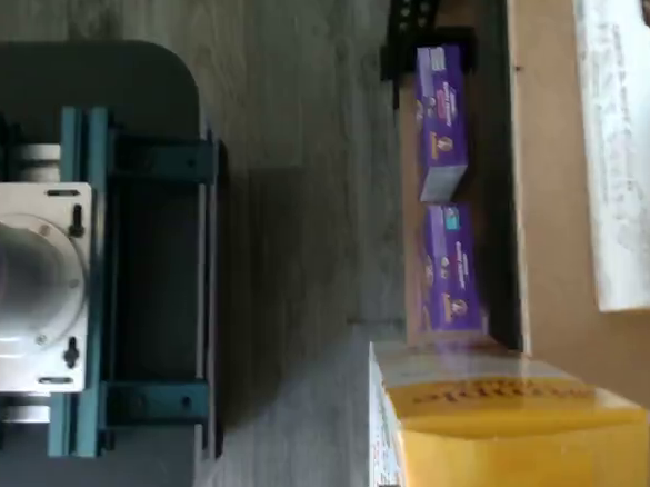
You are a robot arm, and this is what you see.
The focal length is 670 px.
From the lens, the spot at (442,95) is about 76 cm away.
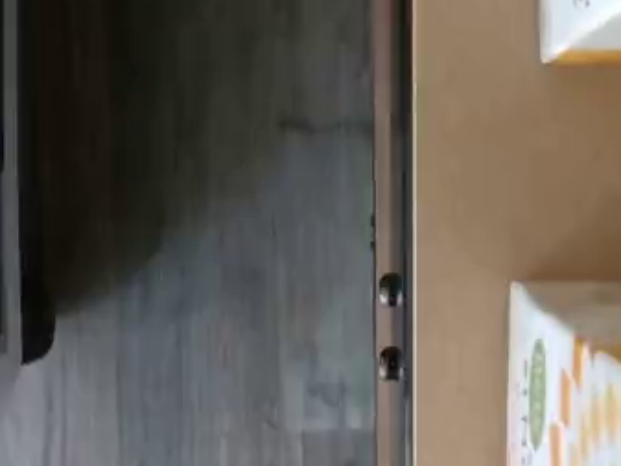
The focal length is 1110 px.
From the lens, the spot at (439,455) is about 26 cm away.
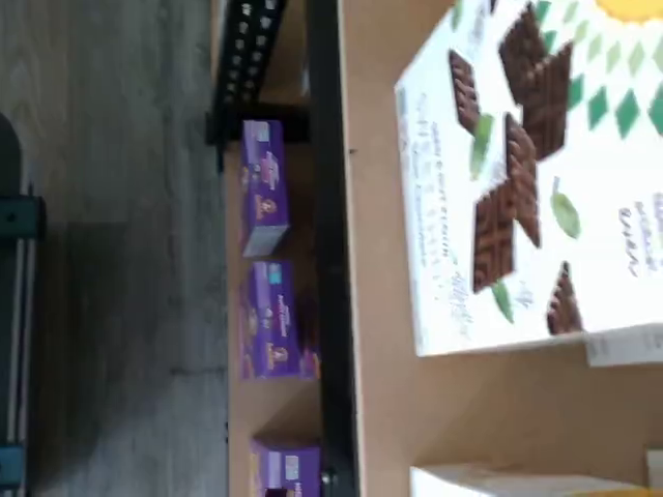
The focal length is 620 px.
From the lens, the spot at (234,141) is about 100 cm away.
